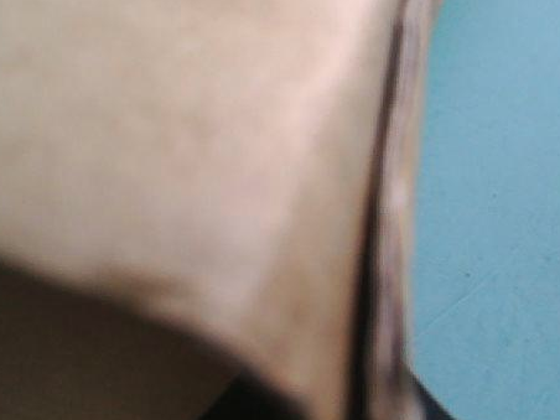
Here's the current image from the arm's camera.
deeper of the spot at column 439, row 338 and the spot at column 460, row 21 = the spot at column 460, row 21
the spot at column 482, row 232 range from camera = 23.9 centimetres
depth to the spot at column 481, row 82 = 27.4 centimetres
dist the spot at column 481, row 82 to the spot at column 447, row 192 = 6.3 centimetres
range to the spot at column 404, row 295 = 22.8 centimetres
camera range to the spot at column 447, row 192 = 24.7 centimetres
